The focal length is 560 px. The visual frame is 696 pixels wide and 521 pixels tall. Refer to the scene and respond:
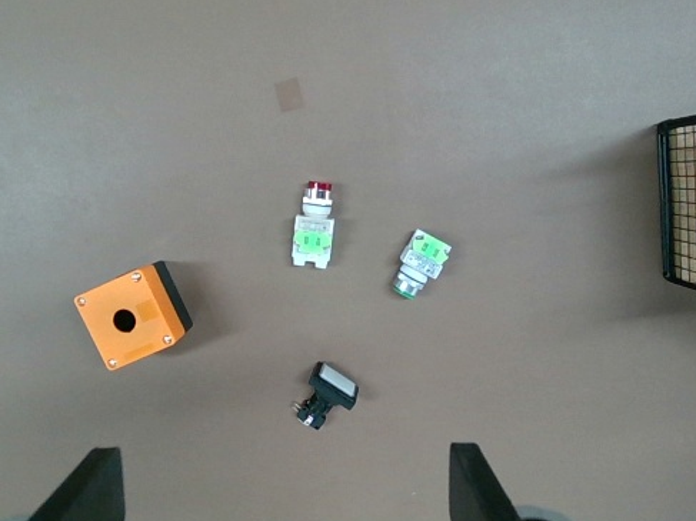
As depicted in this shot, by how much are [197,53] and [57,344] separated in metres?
0.334

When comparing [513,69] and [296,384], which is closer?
[513,69]

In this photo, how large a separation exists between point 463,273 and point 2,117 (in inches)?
19.22

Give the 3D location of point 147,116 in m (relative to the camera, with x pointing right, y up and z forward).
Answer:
(-0.198, 0.143, 0.534)

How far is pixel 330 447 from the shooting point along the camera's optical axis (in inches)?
23.28

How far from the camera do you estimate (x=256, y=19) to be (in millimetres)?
522

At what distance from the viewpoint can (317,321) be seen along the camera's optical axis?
57.0 centimetres

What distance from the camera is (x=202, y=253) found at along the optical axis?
55.7 centimetres

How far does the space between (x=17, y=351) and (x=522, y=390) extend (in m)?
0.531

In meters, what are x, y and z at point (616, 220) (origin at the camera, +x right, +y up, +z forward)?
(0.266, 0.040, 0.559)

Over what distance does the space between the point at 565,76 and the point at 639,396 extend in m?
0.336

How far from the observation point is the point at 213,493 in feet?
1.962

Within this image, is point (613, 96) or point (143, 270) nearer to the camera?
point (143, 270)

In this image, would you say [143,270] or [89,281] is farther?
[89,281]

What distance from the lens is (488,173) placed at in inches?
21.62

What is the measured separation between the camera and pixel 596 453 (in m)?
0.596

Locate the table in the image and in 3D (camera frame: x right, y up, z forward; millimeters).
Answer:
(277, 514), at (-77, -276, 603)

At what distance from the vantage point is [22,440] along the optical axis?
585mm
